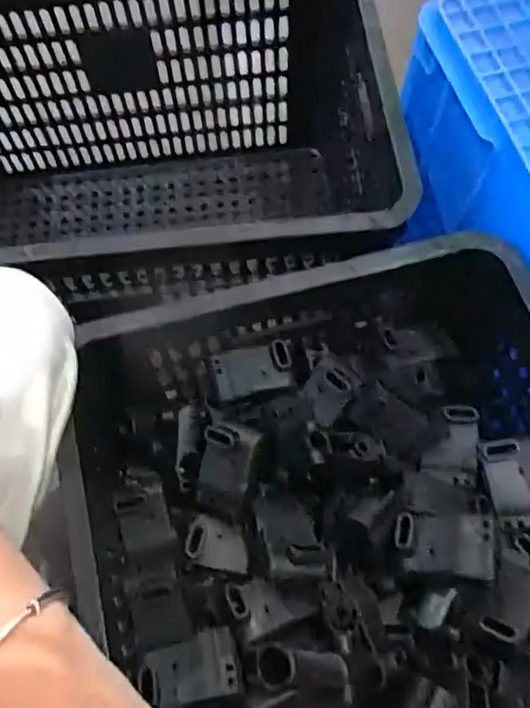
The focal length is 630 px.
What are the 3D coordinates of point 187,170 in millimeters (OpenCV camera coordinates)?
(-109, -255, 867)

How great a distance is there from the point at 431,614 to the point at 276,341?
23.7 cm

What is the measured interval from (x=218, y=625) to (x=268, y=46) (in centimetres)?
61.7

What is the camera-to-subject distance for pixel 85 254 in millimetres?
486

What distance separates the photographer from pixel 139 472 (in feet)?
1.794

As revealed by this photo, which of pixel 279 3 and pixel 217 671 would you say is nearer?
pixel 217 671

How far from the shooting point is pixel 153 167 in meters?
0.864

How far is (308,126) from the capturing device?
84.2 cm

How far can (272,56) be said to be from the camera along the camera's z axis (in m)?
0.746

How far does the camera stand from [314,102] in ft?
2.655

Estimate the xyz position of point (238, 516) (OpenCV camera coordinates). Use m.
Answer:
(-0.022, 0.126, 0.497)

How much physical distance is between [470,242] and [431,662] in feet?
1.005

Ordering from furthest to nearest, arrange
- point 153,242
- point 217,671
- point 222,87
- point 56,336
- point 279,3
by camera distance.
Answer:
point 222,87, point 279,3, point 153,242, point 217,671, point 56,336

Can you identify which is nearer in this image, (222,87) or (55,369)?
(55,369)

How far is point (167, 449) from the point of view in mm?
558

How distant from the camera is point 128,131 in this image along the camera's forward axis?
2.667 ft

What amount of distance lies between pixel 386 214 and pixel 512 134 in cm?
11.0

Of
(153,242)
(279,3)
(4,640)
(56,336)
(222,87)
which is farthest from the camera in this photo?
(222,87)

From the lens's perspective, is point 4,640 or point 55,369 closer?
point 4,640

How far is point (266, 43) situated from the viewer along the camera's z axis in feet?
2.378

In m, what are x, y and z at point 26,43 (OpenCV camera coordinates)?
(-0.259, -0.337, 0.663)

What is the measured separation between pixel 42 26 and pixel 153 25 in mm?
117

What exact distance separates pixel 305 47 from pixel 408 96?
204mm
